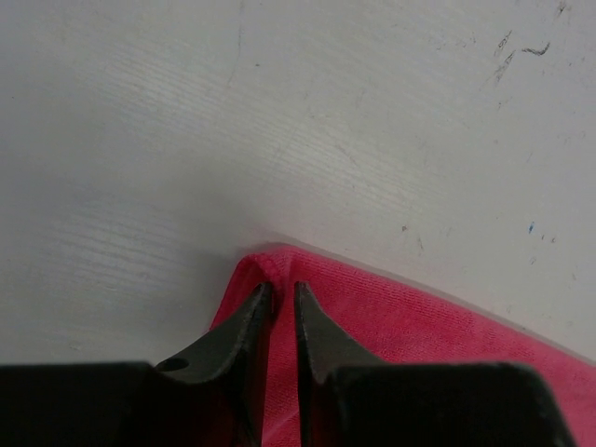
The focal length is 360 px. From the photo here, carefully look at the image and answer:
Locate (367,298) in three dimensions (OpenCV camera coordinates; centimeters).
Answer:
(3.0, 3.4, 17.1)

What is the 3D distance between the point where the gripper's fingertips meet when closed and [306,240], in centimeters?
2.7

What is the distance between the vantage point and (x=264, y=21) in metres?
0.14

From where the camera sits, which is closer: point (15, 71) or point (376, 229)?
point (15, 71)

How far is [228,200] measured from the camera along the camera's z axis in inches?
6.04

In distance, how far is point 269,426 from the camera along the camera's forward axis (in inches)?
6.77

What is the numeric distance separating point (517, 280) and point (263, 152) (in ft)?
0.52

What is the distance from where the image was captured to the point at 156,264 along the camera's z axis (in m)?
0.15

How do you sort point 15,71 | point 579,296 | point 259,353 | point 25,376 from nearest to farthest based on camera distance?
point 25,376 → point 259,353 → point 15,71 → point 579,296

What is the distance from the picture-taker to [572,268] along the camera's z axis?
210 millimetres

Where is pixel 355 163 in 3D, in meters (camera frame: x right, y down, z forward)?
(0.023, -0.029, 0.164)

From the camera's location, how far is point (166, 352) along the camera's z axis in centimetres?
15.9

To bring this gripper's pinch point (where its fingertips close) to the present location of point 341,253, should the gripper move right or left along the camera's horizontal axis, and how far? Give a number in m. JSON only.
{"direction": "right", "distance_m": 0.026}

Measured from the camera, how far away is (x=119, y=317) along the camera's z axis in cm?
15.1

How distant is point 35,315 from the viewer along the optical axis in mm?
143

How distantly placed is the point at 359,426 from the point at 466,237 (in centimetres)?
17.6

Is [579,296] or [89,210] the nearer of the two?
[89,210]

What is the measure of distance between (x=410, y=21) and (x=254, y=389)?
159 mm

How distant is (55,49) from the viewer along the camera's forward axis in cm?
12.8

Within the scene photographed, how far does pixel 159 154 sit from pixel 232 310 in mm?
72

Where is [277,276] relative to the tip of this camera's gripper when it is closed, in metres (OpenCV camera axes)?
(-0.003, -0.003, 0.008)

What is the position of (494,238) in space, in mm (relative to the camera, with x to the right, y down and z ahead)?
(101, 7, 192)

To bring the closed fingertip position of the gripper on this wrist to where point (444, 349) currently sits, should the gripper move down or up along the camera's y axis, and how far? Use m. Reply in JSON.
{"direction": "down", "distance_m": 0.040}

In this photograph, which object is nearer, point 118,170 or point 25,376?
point 25,376

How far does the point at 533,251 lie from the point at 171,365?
0.20 m

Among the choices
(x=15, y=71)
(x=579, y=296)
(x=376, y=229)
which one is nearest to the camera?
(x=15, y=71)

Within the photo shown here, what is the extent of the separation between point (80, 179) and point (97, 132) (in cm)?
1.9
